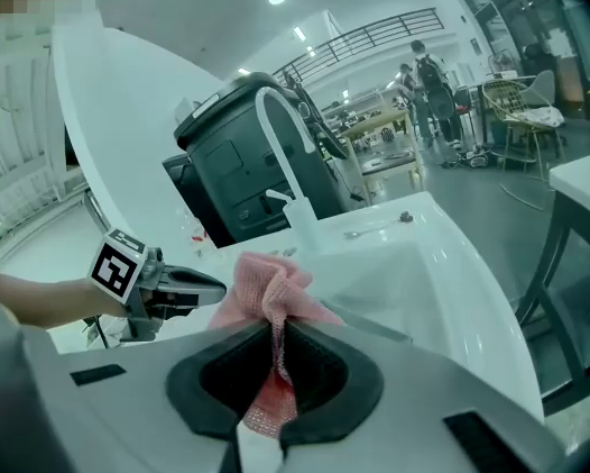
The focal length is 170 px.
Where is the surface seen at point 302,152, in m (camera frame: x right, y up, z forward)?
(0.032, 0.329, 0.623)

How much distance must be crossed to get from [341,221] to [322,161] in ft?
1.314

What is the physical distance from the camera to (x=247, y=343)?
0.238 feet

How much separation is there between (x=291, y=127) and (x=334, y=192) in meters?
0.327

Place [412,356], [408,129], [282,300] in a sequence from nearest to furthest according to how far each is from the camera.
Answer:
[412,356], [282,300], [408,129]

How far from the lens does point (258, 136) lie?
58.5 cm

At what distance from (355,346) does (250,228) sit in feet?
2.459

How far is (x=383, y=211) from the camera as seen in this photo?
360 millimetres

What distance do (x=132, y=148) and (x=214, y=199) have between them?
412mm

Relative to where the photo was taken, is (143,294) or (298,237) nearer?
(143,294)

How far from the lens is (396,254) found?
0.944 feet

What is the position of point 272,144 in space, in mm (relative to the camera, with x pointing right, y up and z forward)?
(-39, 163, 275)

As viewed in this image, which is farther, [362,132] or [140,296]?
[362,132]

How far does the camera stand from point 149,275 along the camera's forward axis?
179mm

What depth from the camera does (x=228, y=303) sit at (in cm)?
11.1

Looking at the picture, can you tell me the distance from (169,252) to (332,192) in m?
0.683

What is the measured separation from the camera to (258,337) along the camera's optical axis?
0.271 ft

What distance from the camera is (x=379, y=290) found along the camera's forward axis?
0.333 metres

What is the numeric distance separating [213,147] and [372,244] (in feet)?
2.284

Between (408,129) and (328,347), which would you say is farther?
(408,129)

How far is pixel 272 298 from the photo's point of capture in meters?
0.102

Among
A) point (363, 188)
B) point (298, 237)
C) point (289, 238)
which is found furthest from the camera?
point (363, 188)

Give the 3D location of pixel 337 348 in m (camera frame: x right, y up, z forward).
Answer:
(0.019, -0.048, 0.065)
